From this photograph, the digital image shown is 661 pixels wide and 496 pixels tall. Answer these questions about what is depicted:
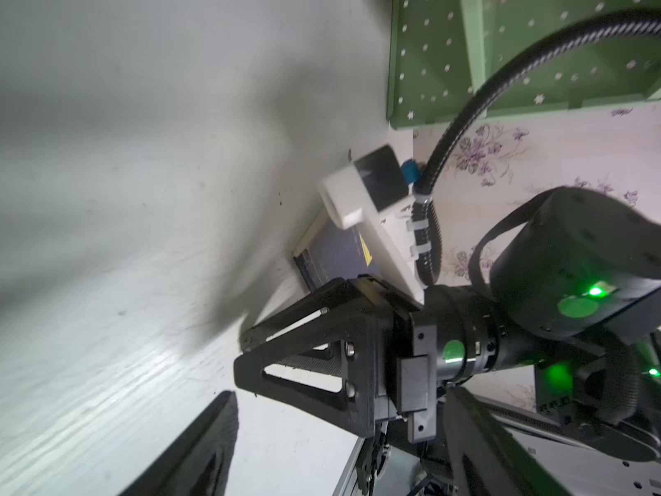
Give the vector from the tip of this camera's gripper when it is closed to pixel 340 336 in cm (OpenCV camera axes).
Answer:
(0.2, -0.3, 6.2)

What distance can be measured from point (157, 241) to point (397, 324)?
0.130 m

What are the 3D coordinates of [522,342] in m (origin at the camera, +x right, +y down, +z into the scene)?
(0.131, 0.060, 0.184)

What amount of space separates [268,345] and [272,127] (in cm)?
13.4

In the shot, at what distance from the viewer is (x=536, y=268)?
147 mm

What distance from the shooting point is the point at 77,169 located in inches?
4.28

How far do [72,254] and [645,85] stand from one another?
1.509ft

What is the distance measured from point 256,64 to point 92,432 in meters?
0.197

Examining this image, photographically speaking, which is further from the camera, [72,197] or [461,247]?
[461,247]

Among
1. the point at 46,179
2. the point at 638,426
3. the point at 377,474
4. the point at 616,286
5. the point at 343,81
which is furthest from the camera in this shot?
the point at 377,474

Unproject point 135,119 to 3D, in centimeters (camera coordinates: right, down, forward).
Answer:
(-8.4, -5.2, 12.3)

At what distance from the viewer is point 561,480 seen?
0.307 meters

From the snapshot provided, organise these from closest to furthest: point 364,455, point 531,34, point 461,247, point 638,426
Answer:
point 638,426 → point 531,34 → point 364,455 → point 461,247

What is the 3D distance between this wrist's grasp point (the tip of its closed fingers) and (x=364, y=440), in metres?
0.381

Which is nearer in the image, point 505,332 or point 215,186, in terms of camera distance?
point 215,186

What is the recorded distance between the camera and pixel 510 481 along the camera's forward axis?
2.32 inches

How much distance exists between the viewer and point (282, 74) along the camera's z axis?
19.9 cm

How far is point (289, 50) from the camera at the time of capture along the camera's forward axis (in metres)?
0.202

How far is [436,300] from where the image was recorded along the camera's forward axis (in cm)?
17.9

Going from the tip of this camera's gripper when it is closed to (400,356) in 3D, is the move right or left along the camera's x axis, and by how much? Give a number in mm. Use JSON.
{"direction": "right", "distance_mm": 35}

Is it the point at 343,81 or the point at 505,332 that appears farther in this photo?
the point at 343,81

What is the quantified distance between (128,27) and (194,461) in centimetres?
15.1

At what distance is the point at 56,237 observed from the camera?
106mm

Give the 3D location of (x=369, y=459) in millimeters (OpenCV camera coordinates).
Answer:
(57, 284, 400)

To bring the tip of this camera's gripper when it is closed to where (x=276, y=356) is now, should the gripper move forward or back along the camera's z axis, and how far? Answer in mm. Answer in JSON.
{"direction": "forward", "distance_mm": 65}

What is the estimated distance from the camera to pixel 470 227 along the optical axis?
23.79 inches

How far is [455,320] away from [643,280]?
0.089 metres
